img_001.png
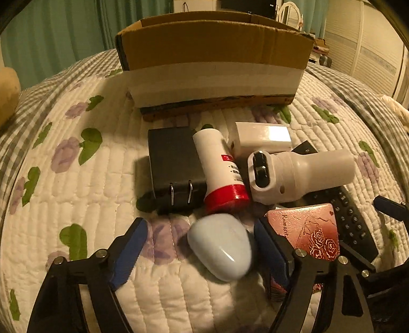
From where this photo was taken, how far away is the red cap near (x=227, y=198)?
Roughly 4 in from the viewpoint.

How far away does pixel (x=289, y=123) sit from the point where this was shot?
Somewhere near 8 in.

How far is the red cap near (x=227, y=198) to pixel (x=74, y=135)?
7 in

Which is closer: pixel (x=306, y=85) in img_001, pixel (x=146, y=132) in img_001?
Pixel (x=146, y=132) in img_001 sits closer.

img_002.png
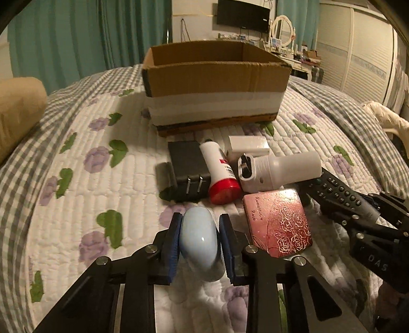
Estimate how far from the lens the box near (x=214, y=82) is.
Roughly 8 in from the viewpoint.

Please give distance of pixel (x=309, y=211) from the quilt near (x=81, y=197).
approx 11 in

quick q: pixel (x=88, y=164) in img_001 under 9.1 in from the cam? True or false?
true

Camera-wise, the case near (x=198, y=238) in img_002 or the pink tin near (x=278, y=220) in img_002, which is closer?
The case is closer.

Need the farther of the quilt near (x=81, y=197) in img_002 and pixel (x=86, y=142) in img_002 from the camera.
My answer is pixel (x=86, y=142) in img_002.

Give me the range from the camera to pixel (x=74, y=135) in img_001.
That's 6 in.

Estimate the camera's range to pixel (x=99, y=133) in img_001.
6 in from the camera.

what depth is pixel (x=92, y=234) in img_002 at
The camera is 5 in from pixel (x=92, y=234) in img_002.

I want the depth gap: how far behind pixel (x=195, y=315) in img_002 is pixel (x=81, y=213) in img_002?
2 in more distance.

